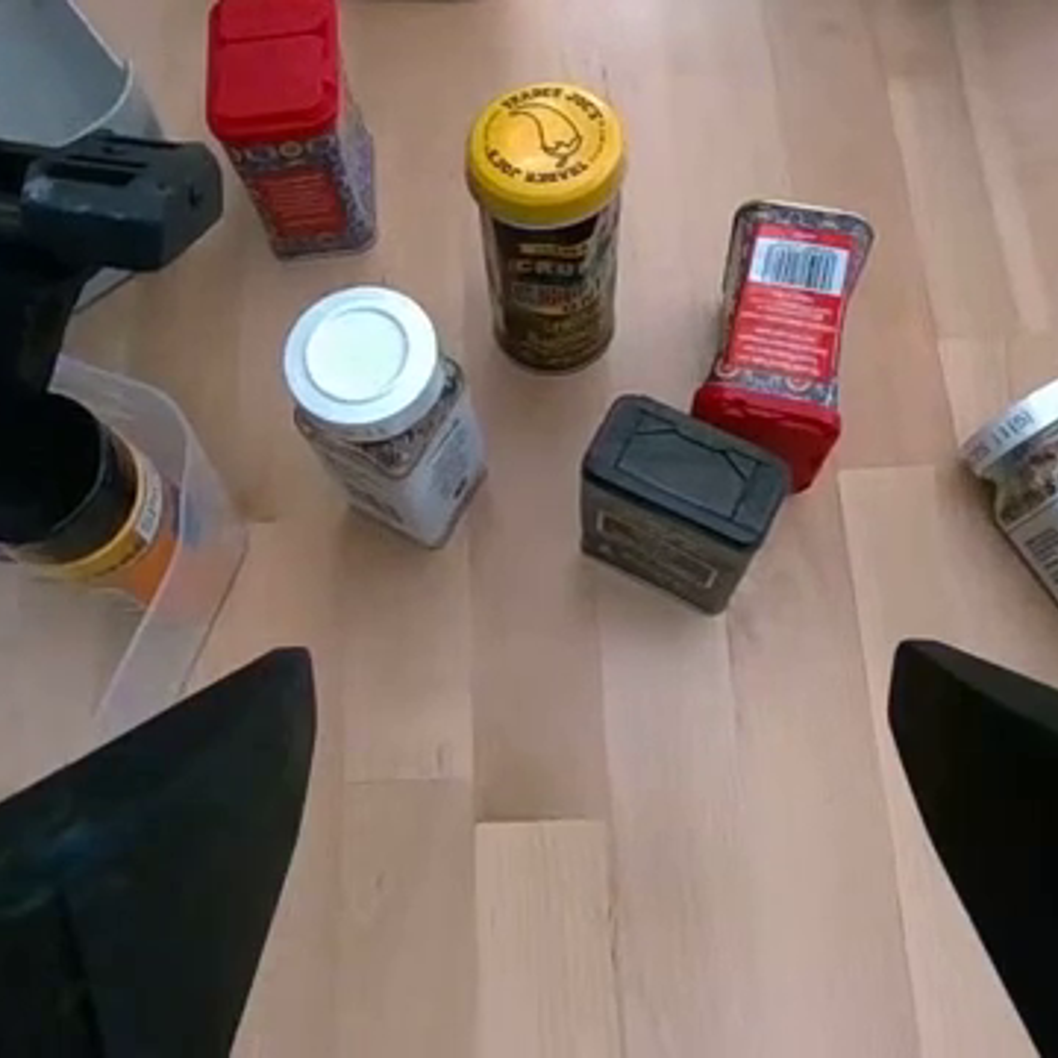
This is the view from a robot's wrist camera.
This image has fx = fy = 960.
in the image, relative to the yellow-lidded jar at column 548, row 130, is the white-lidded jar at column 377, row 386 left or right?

left

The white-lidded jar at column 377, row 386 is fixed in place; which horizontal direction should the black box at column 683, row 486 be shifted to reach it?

left

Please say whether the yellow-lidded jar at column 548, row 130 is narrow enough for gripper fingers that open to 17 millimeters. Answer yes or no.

no

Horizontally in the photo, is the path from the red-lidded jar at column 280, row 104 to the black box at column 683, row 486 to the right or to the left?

right

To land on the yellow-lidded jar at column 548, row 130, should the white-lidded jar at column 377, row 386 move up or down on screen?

up

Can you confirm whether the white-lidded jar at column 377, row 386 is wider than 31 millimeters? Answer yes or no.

yes

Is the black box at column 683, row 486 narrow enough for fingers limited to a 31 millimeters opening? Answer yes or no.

no

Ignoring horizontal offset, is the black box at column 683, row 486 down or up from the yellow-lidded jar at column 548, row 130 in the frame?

down

